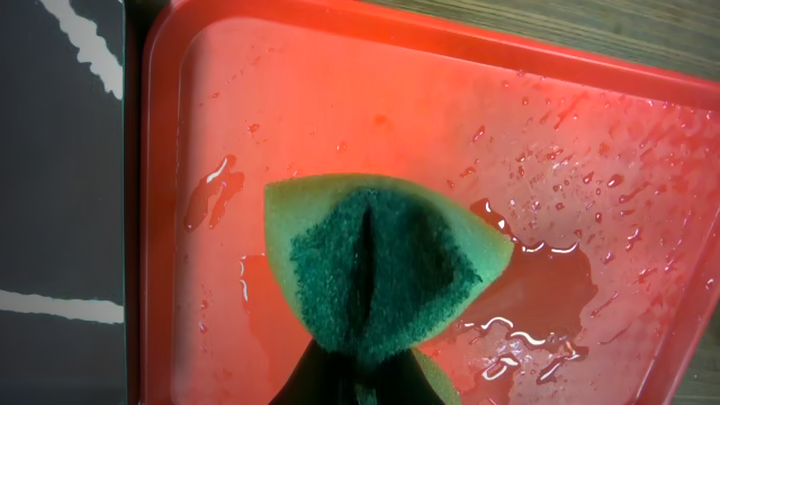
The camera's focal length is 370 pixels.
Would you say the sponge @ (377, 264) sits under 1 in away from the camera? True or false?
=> False.
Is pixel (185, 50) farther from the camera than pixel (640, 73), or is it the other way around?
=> Pixel (640, 73).
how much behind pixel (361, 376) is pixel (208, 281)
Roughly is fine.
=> 6 in.
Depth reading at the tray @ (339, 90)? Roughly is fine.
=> 8 in.
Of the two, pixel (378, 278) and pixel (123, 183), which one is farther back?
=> Pixel (123, 183).
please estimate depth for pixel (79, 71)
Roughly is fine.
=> 7 in.
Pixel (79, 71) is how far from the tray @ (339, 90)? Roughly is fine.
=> 5 in.
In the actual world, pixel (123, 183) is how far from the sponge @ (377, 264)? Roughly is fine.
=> 7 in.
